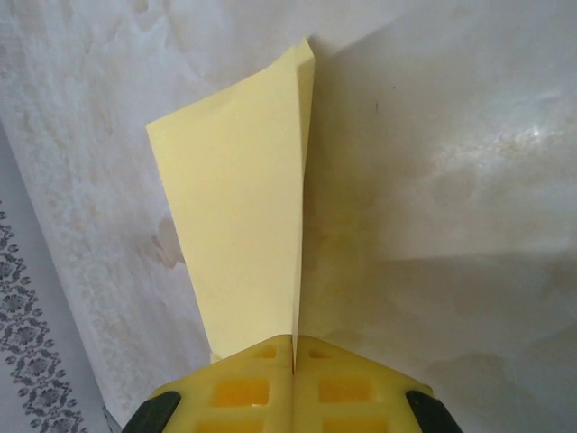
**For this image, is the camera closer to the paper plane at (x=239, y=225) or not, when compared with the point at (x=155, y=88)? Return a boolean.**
True

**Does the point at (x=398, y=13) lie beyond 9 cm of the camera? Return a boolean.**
False

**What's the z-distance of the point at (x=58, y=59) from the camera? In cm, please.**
24.1 cm

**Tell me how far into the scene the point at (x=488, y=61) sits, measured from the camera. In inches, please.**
2.3 in

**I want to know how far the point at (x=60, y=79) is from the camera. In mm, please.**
249 mm

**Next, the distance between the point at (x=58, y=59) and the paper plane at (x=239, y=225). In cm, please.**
21.5 cm

